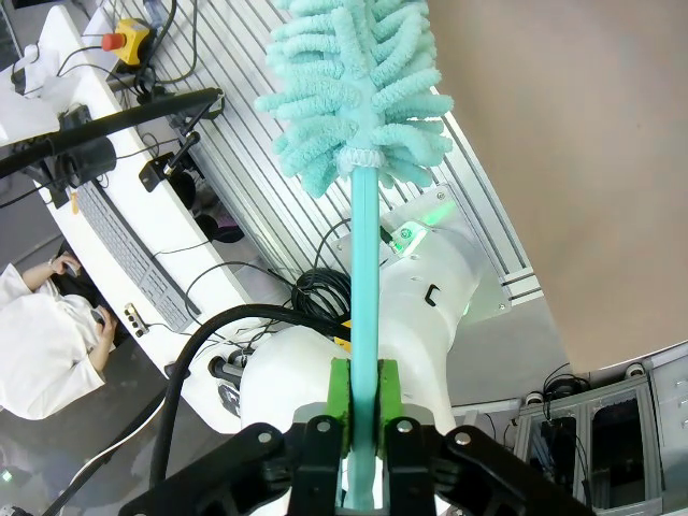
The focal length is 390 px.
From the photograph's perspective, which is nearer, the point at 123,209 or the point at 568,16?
the point at 568,16

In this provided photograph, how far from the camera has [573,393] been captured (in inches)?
50.60

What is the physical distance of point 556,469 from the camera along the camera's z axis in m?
1.15

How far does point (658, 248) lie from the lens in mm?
319

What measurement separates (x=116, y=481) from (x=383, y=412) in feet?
6.33

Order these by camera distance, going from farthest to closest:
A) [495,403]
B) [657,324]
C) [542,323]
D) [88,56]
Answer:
[495,403]
[542,323]
[88,56]
[657,324]

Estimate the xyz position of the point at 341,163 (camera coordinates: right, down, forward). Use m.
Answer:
(0.002, -0.032, 0.118)

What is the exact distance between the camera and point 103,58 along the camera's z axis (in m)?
0.59

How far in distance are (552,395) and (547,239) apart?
1.25 meters

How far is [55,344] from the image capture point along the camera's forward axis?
1141 millimetres

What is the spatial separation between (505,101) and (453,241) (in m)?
0.25

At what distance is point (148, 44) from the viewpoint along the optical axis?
568mm

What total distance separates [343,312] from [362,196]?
1.976ft

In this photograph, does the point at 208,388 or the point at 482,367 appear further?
the point at 482,367

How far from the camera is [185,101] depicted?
519mm

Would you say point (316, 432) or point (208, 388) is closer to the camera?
point (316, 432)

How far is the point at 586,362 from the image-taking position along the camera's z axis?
437 mm

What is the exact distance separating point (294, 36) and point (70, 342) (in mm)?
1461

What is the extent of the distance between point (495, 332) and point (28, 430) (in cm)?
200.4

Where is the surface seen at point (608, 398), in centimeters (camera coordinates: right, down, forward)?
(100.0, 47.0, 113.8)

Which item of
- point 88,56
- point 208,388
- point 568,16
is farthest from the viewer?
point 208,388

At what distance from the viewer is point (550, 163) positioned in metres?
0.34

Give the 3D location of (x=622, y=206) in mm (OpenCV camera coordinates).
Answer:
(294, -64, 323)
